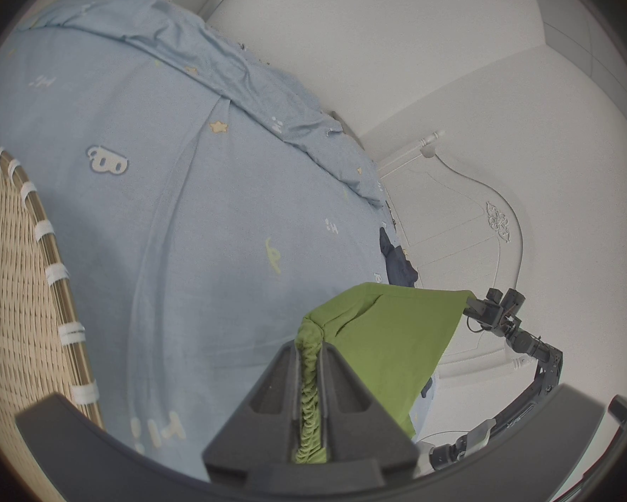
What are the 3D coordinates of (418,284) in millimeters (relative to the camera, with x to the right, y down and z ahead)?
(576, 186, 923)

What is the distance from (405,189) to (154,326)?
4.239 feet

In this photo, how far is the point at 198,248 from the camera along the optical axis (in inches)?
6.68

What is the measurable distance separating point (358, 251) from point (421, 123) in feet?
4.42

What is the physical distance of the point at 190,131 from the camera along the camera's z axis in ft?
0.66

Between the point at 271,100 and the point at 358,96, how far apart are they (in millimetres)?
1257

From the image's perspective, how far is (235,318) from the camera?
17.4cm

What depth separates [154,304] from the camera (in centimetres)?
11.9

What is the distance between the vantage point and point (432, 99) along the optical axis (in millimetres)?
1054

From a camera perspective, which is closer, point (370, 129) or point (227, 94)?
point (227, 94)

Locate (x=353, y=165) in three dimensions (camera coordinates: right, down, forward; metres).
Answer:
(0.147, -0.309, 0.620)

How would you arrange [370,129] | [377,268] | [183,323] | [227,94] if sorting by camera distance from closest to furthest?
[183,323], [227,94], [377,268], [370,129]

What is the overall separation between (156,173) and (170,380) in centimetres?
20.4

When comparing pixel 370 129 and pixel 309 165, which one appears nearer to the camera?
pixel 309 165

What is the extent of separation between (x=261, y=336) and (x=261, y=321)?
1.6 centimetres

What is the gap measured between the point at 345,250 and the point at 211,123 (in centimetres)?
37.2

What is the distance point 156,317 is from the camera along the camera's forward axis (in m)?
0.12

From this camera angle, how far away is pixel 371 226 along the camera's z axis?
669 millimetres

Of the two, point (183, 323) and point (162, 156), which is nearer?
point (183, 323)

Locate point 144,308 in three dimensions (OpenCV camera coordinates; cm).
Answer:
(-13.7, 4.8, 11.2)

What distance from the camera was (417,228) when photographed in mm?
987

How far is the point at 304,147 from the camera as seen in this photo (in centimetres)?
44.7

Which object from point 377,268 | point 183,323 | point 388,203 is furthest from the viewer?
point 388,203
